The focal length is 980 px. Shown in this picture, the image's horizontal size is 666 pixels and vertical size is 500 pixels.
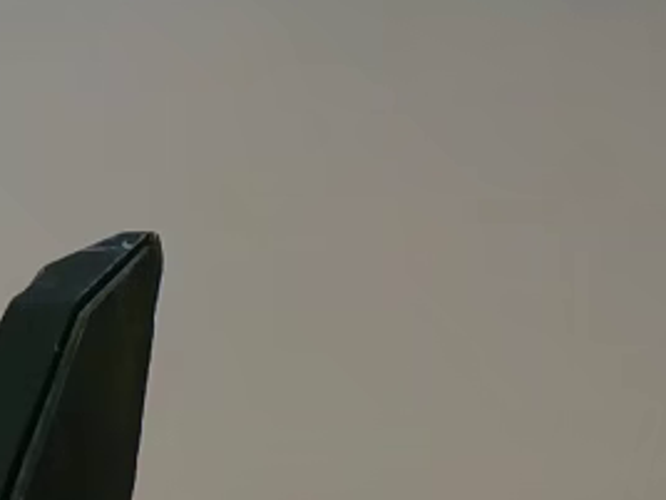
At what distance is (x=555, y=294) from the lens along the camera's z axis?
0.928 feet

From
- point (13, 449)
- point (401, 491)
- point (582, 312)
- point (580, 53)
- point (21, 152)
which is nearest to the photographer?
point (13, 449)

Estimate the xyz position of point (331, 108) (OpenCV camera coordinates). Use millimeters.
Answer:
(0, -55, 376)

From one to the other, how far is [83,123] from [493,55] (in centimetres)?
18.2

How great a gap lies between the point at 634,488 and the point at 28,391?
17.2cm

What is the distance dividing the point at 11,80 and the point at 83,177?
0.082m

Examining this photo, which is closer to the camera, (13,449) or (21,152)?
(13,449)

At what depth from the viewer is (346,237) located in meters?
0.302

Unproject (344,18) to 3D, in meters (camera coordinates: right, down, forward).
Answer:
(0.005, -0.108, 0.456)

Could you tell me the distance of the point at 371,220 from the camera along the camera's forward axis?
0.311 m

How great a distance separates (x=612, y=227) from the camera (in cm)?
31.5

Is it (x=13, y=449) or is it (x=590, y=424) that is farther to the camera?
(x=590, y=424)

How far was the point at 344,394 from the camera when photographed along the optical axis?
0.800 ft

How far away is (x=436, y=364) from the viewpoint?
25.5 centimetres

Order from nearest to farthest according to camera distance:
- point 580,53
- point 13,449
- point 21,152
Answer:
1. point 13,449
2. point 21,152
3. point 580,53

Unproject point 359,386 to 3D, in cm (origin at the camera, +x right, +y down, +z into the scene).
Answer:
(0.7, 3.4, 24.7)

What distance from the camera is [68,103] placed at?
0.368m

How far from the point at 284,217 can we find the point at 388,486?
11.2 cm

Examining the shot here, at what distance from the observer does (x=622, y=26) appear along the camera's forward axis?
0.469 metres

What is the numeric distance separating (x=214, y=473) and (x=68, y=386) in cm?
13.8

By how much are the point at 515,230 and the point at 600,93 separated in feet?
0.400

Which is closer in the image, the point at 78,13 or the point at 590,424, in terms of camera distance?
the point at 590,424

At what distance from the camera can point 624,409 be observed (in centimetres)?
24.5
